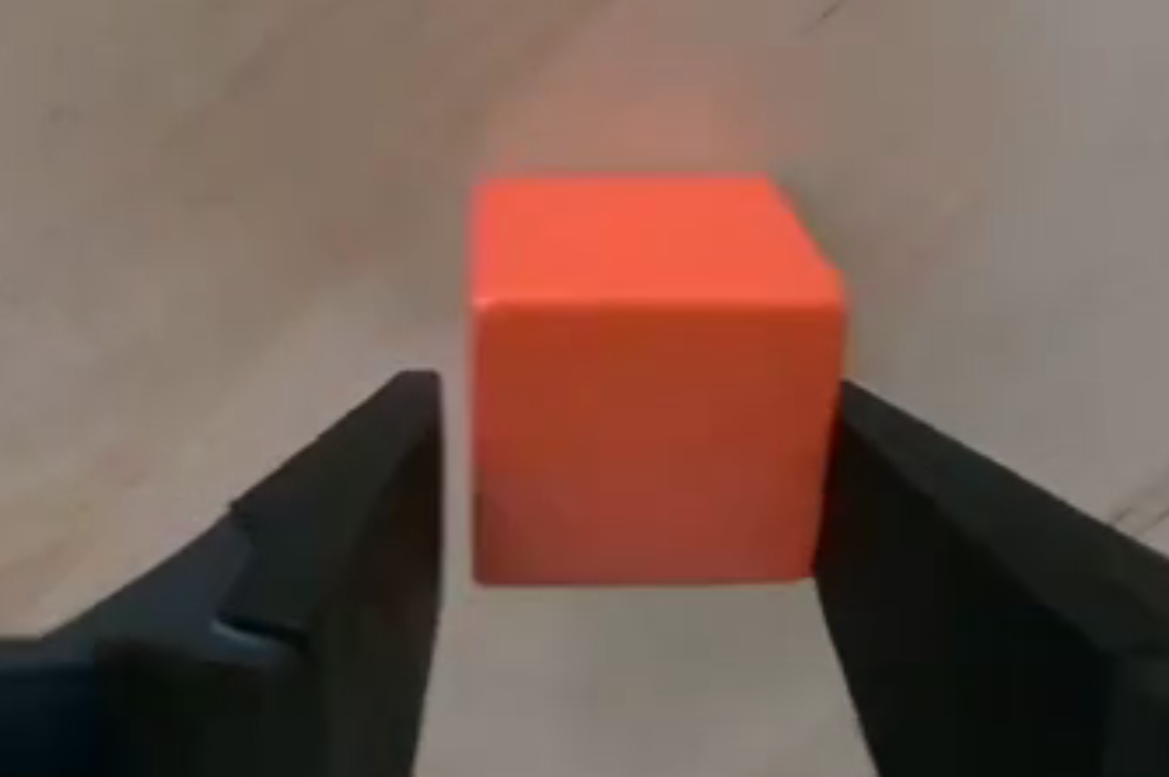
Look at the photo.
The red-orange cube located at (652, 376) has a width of 2.9cm.
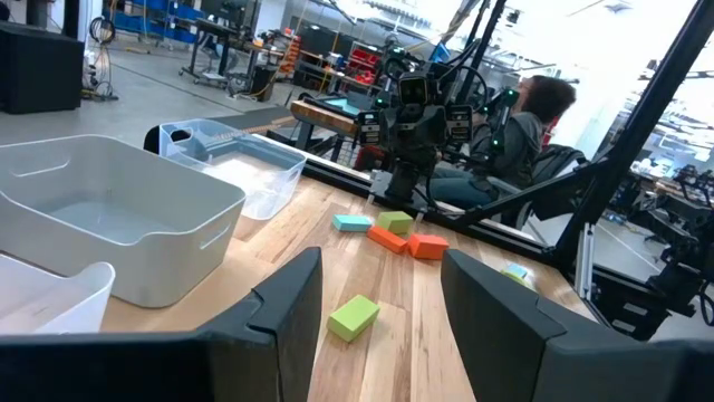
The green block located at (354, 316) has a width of 3.2cm.
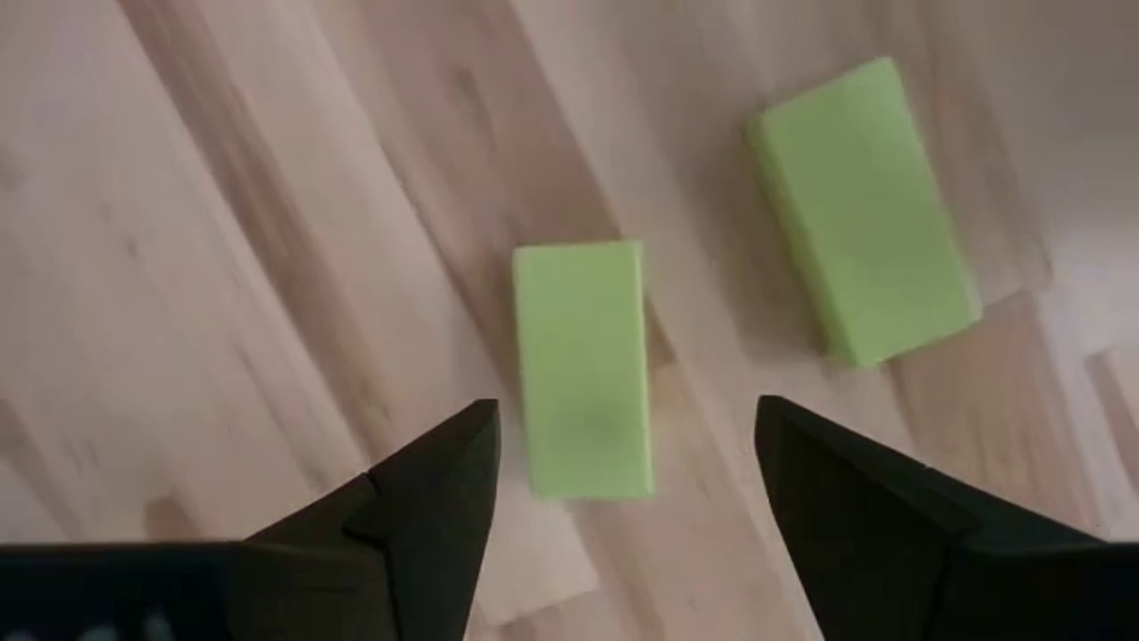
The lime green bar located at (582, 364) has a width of 3.1cm.
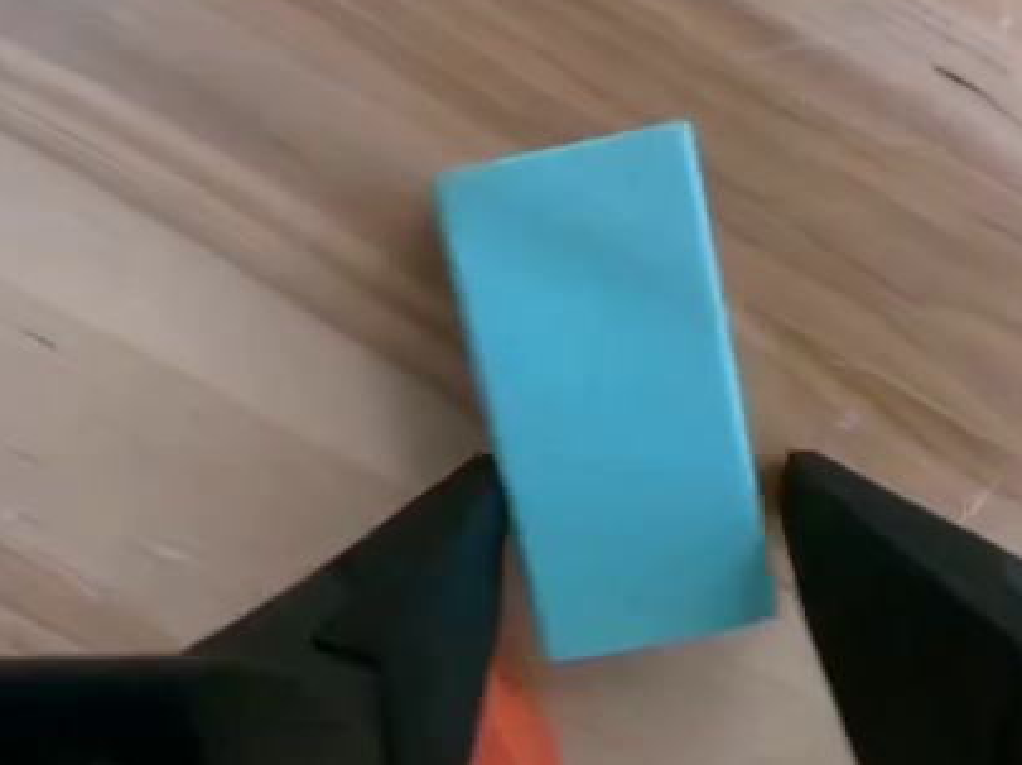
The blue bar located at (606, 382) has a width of 3.0cm.
